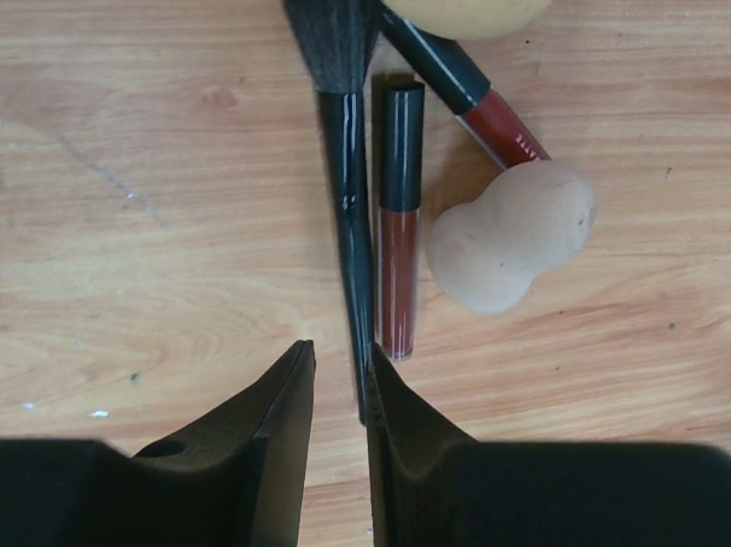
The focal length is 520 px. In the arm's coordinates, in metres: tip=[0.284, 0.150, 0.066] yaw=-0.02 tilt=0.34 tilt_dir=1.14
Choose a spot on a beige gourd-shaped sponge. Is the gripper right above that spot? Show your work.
Beige gourd-shaped sponge: pixel (509, 235)
Going straight down, the gripper lands at: (323, 269)
Offset right in the picture ≈ 0.052 m
Offset up in the picture ≈ 0.028 m
Picture right, in the arm's axes = (cos(yaw), sin(yaw)) = (cos(-0.02), sin(-0.02)) = (1.000, -0.020)
Picture up, in the arm's axes = (-sin(yaw), cos(yaw)) = (0.020, 1.000)
Move = offset right · picture right + offset up · picture up = 0.052 · (1.000, -0.020) + 0.028 · (0.020, 1.000) = (0.053, 0.027) m
New position = tip + move = (0.284, 0.150) + (0.053, 0.027) = (0.337, 0.177) m
Distance to move = √(0.053² + 0.027²) = 0.059 m
Lined up (within 0.02 m)? 0.059 ≥ 0.02, so no
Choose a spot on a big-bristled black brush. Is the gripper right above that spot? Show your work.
Big-bristled black brush: pixel (334, 24)
Going straight down, the gripper lands at: (323, 269)
Offset right in the picture ≈ 0.004 m
Offset up in the picture ≈ 0.082 m
Picture right, in the arm's axes = (cos(yaw), sin(yaw)) = (cos(-0.02), sin(-0.02)) = (1.000, -0.020)
Picture up, in the arm's axes = (-sin(yaw), cos(yaw)) = (0.020, 1.000)
Move = offset right · picture right + offset up · picture up = 0.004 · (1.000, -0.020) + 0.082 · (0.020, 1.000) = (0.006, 0.082) m
New position = tip + move = (0.284, 0.150) + (0.006, 0.082) = (0.290, 0.232) m
Distance to move = √(0.006² + 0.082²) = 0.082 m
Lined up (within 0.02 m)? 0.082 ≥ 0.02, so no
